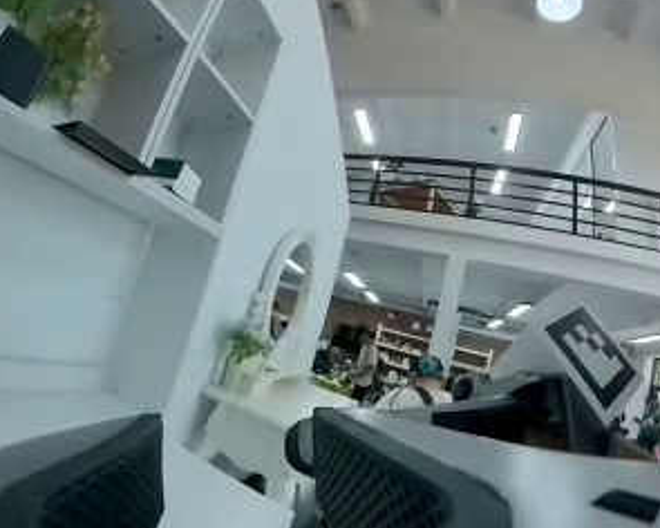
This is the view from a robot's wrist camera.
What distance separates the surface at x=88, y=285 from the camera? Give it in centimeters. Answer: Roughly 69.7 centimetres
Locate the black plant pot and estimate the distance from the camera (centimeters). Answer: x=14, y=61, 30.2 centimetres
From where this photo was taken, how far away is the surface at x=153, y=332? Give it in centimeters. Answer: Roughly 77.6 centimetres
